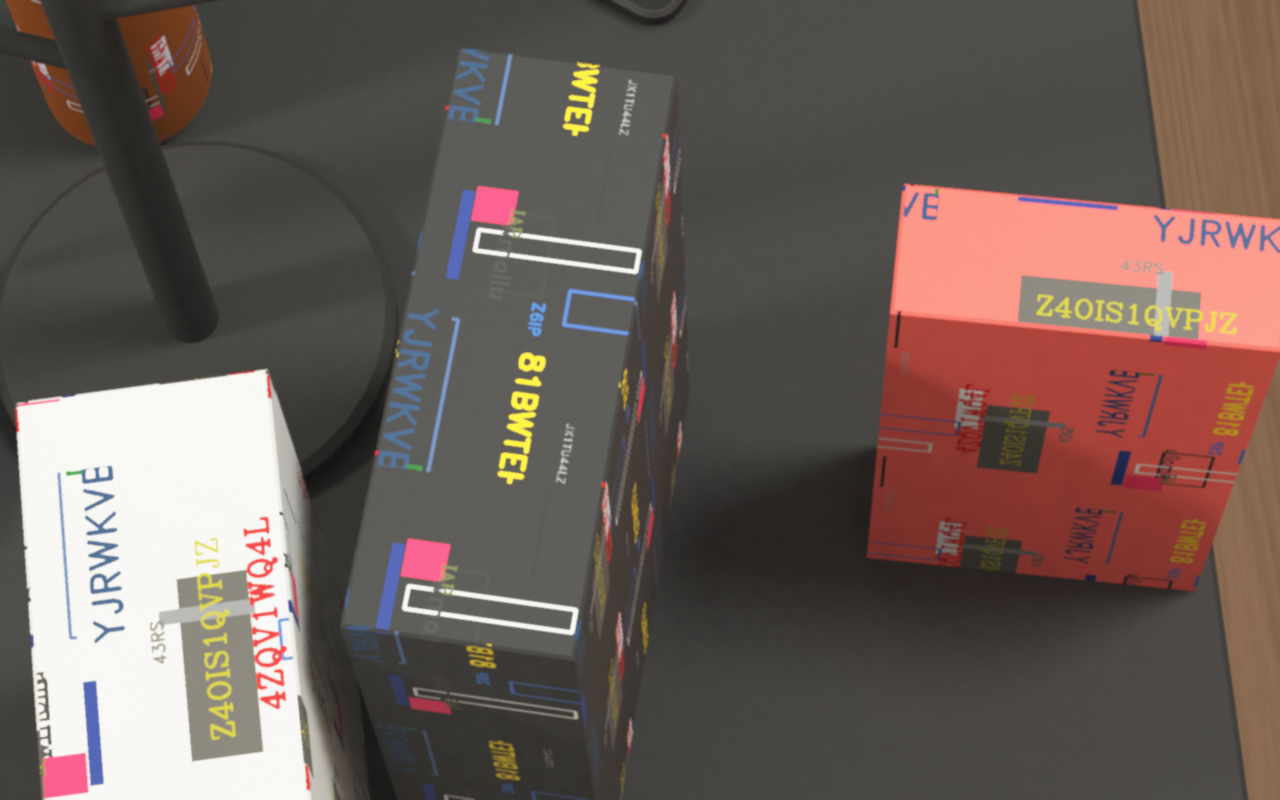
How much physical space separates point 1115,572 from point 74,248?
0.330 m

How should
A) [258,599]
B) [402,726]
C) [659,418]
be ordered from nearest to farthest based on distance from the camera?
[258,599] < [402,726] < [659,418]

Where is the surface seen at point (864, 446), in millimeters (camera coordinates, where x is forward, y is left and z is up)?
(1028, -67, -14)

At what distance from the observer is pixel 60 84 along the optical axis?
1.036m

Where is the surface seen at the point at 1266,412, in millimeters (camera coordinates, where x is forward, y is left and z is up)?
(1903, -348, -7)

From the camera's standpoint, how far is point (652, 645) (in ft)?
3.300

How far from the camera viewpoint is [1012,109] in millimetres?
1071

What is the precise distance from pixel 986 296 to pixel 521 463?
12.8 cm

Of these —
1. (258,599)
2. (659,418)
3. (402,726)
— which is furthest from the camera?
(659,418)

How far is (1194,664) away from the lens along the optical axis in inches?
39.33

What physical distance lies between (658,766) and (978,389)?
0.171 m

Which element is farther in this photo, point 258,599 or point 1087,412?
point 1087,412

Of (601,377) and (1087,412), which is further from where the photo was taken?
(1087,412)

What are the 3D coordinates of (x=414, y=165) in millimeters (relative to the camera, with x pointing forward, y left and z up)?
(1069, 70, 73)

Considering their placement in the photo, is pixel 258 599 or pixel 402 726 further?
pixel 402 726

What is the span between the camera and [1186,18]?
6.561 feet

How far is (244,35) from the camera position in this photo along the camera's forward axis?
1089mm

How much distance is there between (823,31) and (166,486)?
0.343 m

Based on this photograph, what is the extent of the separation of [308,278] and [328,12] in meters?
0.101

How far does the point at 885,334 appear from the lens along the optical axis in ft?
3.420

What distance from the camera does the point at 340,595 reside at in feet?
3.209

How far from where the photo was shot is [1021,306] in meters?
0.850

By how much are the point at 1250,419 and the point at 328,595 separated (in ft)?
0.826
